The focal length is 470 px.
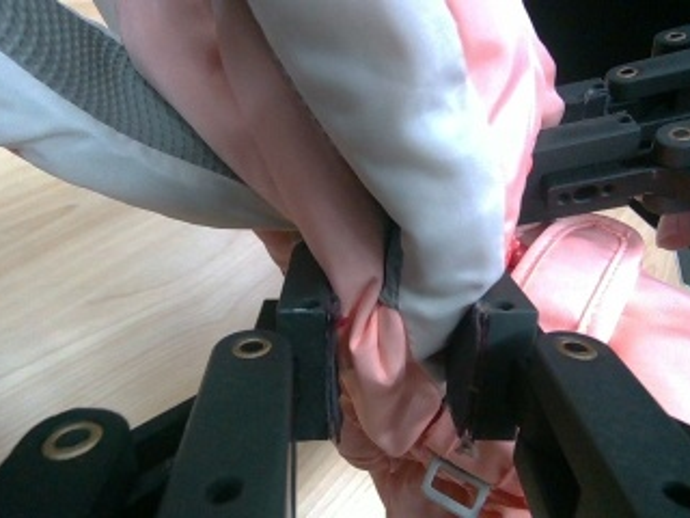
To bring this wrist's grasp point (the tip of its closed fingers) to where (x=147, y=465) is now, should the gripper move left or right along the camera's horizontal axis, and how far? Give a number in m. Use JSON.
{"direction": "left", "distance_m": 0.037}

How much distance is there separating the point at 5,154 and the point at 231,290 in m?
0.15

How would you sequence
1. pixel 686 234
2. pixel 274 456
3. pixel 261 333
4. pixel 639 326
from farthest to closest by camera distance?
pixel 686 234 > pixel 639 326 > pixel 261 333 > pixel 274 456

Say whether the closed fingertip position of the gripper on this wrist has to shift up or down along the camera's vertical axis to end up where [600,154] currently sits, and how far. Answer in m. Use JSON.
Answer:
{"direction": "up", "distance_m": 0.032}

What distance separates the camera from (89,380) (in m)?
0.22

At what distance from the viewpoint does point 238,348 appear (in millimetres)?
73

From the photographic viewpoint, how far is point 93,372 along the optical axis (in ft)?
0.74

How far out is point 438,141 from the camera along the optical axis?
0.06 m

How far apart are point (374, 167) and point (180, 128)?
4.2cm

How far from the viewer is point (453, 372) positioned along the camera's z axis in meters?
0.09

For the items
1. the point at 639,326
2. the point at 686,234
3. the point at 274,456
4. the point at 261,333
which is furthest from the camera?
the point at 686,234

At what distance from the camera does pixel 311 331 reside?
0.08 m

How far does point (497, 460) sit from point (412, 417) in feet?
0.06

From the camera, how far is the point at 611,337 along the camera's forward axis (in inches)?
3.52

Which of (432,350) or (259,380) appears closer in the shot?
(259,380)

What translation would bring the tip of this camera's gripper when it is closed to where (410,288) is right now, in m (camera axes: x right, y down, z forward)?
(0.002, -0.003, -0.033)

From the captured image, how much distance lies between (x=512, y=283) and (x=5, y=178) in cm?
28.8

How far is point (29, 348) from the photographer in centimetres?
22.2

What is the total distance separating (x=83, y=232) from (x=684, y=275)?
471 mm

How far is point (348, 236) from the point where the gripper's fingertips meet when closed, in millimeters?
36

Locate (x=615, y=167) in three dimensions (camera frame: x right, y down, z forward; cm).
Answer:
(6.4, -2.2, 11.1)

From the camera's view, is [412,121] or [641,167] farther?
[641,167]

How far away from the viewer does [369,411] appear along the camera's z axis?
9.1cm

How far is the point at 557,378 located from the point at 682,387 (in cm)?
3.5

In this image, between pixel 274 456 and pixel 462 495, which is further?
pixel 462 495

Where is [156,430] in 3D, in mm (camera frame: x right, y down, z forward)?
(-28, 25, 68)

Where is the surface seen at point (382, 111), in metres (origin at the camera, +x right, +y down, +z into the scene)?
(0.005, -0.019, 0.061)
